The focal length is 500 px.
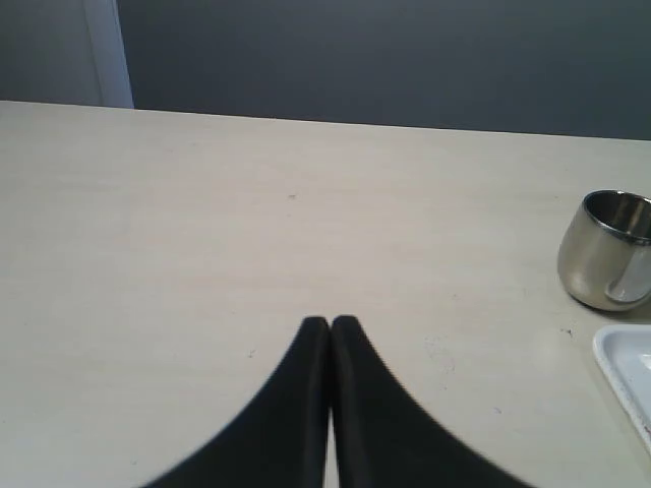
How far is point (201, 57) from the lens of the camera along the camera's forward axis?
78.1 cm

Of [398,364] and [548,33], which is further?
[548,33]

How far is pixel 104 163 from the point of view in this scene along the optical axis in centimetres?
53.0

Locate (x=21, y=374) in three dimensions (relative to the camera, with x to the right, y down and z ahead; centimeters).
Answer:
(-18.1, 9.2, 30.3)

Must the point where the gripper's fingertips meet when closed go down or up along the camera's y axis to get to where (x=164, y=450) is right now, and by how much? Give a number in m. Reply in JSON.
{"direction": "down", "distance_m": 0.091}

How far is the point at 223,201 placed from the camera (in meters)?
0.489

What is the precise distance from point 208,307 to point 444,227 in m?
0.242

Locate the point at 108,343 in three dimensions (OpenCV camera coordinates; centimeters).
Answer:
(-14.1, 7.9, 32.9)

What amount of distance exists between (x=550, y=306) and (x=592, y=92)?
20.75 inches

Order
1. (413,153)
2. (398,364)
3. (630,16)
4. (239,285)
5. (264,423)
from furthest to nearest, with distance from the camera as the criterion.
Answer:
(630,16), (413,153), (239,285), (398,364), (264,423)

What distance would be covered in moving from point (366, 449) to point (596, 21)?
834mm

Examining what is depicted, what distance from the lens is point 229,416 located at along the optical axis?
0.961 feet

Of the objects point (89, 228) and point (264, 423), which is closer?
point (264, 423)

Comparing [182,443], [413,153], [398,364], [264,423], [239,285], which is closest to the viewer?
[264,423]

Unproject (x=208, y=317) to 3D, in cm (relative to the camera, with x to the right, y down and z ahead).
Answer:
(-8.3, 6.8, 35.7)

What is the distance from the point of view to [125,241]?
42.2 centimetres

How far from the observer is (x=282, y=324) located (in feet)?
1.172

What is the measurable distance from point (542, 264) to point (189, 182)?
0.348 metres

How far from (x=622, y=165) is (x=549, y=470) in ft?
1.639

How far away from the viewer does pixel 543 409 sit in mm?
318

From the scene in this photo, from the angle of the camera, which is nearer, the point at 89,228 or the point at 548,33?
the point at 89,228

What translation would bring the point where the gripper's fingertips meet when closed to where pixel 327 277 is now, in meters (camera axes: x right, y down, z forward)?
(0.001, 0.013, 0.288)

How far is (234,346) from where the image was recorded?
0.337 meters

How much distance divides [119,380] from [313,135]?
412 mm

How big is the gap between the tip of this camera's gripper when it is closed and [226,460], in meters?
0.058

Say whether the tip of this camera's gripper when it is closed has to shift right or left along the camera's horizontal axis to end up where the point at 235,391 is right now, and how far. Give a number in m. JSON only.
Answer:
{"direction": "left", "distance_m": 0.056}

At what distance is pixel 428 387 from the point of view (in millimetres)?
323
